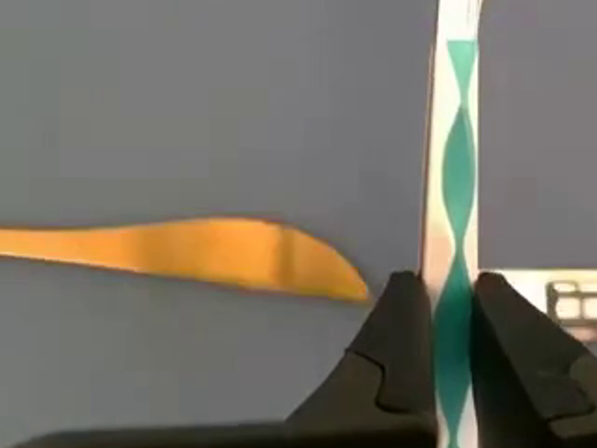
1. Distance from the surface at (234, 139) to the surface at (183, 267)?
About 3.2 cm, straight-line.
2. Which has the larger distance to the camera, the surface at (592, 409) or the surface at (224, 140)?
The surface at (224, 140) is further away.
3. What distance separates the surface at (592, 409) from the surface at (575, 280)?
8.2 cm or so.
